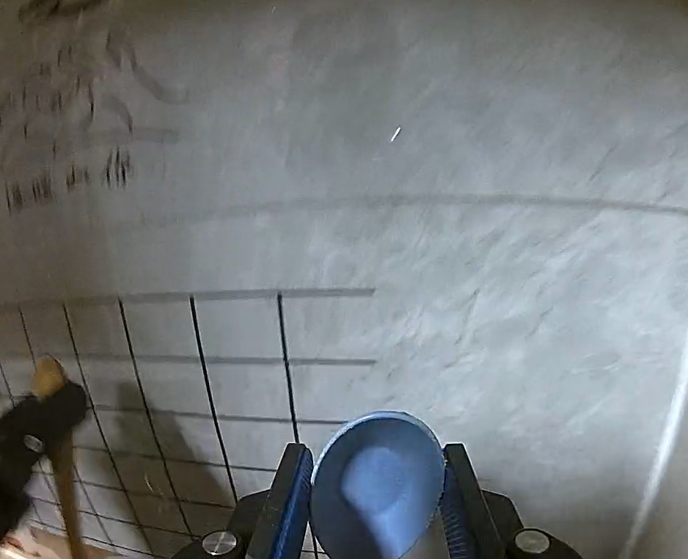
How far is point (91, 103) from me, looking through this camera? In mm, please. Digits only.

175

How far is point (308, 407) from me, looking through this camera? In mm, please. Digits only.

197

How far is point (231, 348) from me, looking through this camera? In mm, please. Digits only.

196

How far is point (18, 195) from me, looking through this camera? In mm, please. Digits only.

194

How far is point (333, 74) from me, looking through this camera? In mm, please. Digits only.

159

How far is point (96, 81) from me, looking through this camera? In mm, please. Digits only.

172

